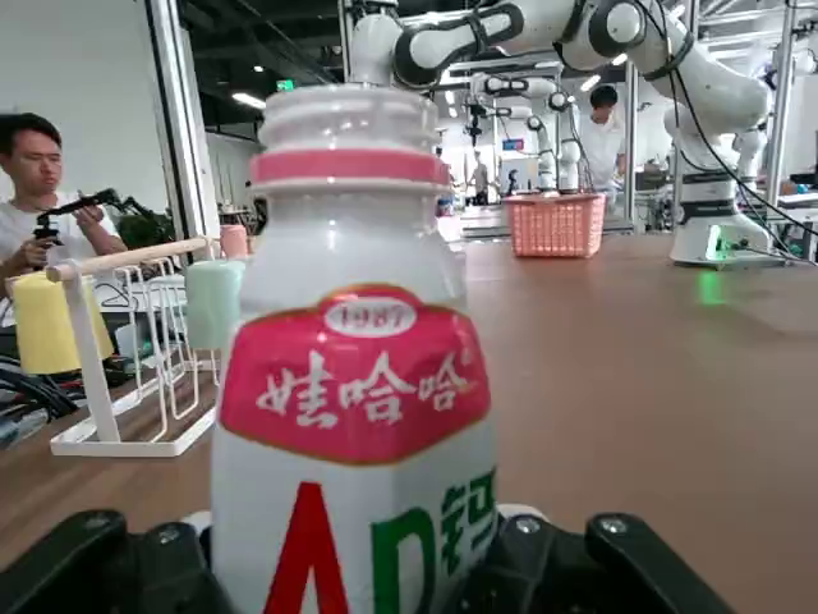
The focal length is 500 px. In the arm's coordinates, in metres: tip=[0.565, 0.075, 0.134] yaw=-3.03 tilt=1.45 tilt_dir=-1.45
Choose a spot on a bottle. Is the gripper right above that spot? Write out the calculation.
Bottle: at (352, 473)
Where the gripper would land: below the picture
Offset right in the picture ≈ 0.003 m
Offset up in the picture ≈ -0.066 m (as if seen from straight overhead; perspective puts the point's pixel above the landing spot)
Picture right, in the arm's axes = (cos(yaw), sin(yaw)) = (cos(-3.03), sin(-3.03)) = (-0.994, -0.111)
Picture up, in the arm's axes = (-sin(yaw), cos(yaw)) = (0.111, -0.994)
Move = offset right × picture right + offset up × picture up = 0.003 × (-0.994, -0.111) + (-0.066) × (0.111, -0.994) = (-0.010, 0.065) m
Goal = tip + move = (0.565, 0.075) + (-0.010, 0.065) = (0.555, 0.140) m
Length of the move = √((-0.010)² + 0.065²) = 0.066 m
Lined up (within 0.02 m)? 0.066 ≥ 0.02, so no
